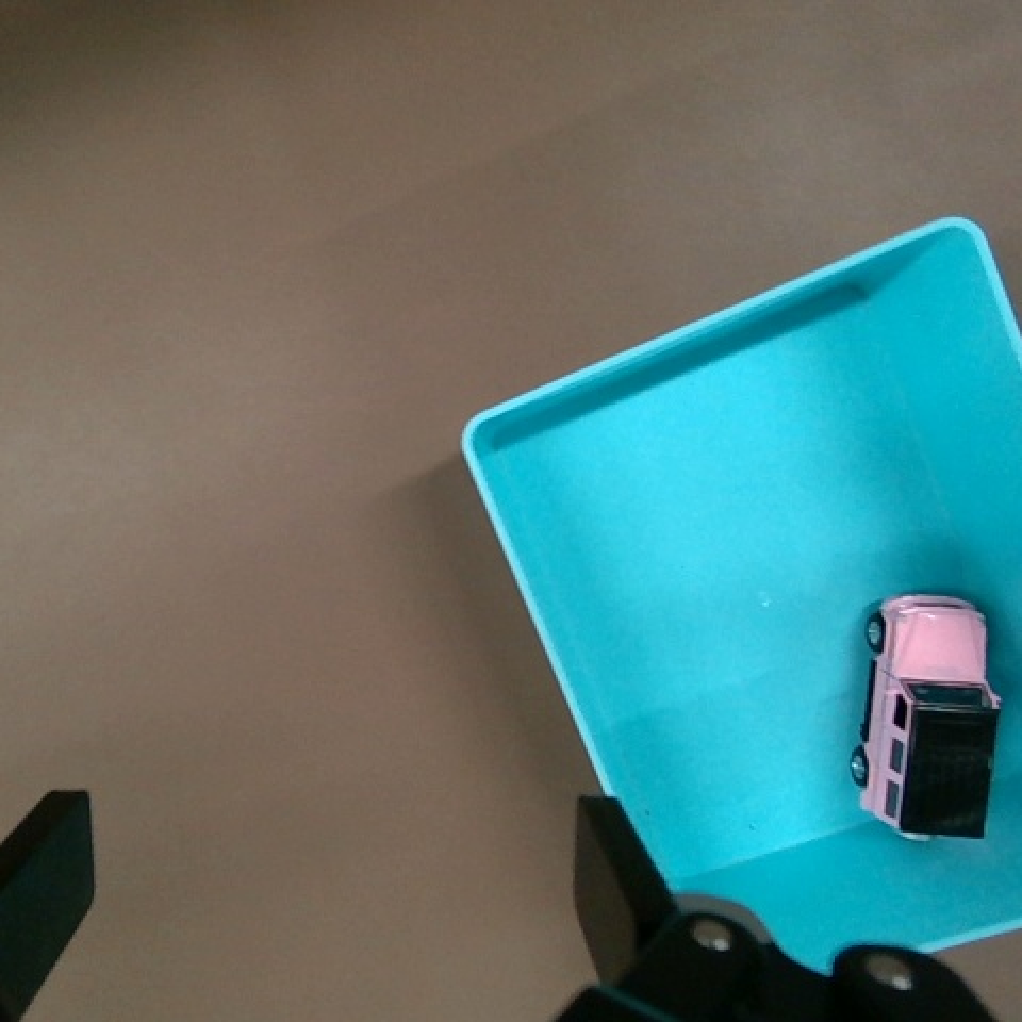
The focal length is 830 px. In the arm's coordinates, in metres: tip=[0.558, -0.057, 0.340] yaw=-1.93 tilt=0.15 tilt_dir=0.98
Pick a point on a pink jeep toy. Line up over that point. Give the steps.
Pink jeep toy: at (929, 733)
Where the gripper would land: (455, 567)
Gap right in the picture ≈ 0.250 m
Gap up in the picture ≈ -0.079 m
Picture right, in the arm's axes = (cos(yaw), sin(yaw)) = (cos(-1.93), sin(-1.93)) = (-0.352, -0.936)
Picture up, in the arm's axes = (-sin(yaw), cos(yaw)) = (0.936, -0.352)
Move = gap right · picture right + gap up · picture up = 0.250 · (-0.352, -0.936) + (-0.079) · (0.936, -0.352) = (-0.162, -0.206) m
New position = tip + move = (0.558, -0.057) + (-0.162, -0.206) = (0.396, -0.263) m
Length of the move = √((-0.162)² + (-0.206)²) = 0.262 m
Lined up before moving (within 0.02 m)? 0.262 ≥ 0.02, so no
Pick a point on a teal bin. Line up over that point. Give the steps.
Teal bin: at (712, 499)
Where the gripper would land: (455, 567)
Gap right in the picture ≈ 0.149 m
Gap up in the picture ≈ 0.040 m
Picture right, in the arm's axes = (cos(yaw), sin(yaw)) = (cos(-1.93), sin(-1.93)) = (-0.352, -0.936)
Picture up, in the arm's axes = (-sin(yaw), cos(yaw)) = (0.936, -0.352)
Move = gap right · picture right + gap up · picture up = 0.149 · (-0.352, -0.936) + 0.040 · (0.936, -0.352) = (-0.015, -0.154) m
New position = tip + move = (0.558, -0.057) + (-0.015, -0.154) = (0.543, -0.211) m
Length of the move = √((-0.015)² + (-0.154)²) = 0.155 m
Lined up before moving (within 0.02 m)? 0.155 ≥ 0.02, so no
